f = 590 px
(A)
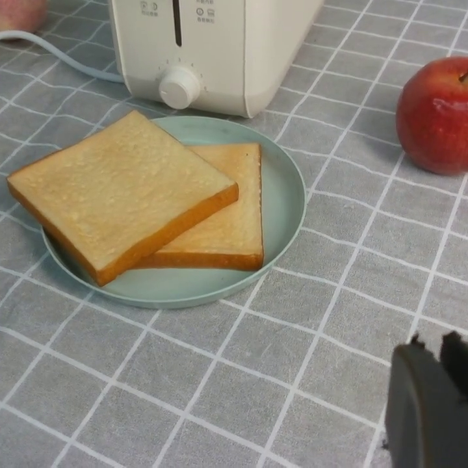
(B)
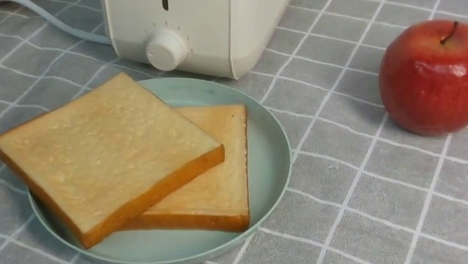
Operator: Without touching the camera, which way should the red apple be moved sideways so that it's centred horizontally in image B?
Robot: Left.
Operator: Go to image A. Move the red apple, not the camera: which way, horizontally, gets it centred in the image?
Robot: Left.
